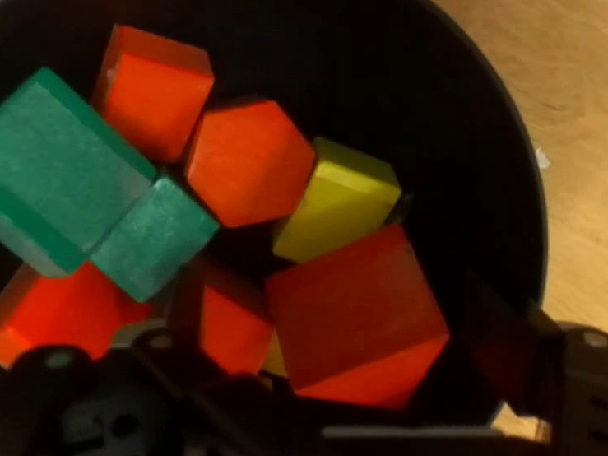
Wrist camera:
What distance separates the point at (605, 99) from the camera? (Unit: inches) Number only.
9.0
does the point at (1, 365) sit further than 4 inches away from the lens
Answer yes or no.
yes
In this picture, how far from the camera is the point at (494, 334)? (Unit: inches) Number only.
6.2
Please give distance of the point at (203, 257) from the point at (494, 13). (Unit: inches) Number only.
5.0
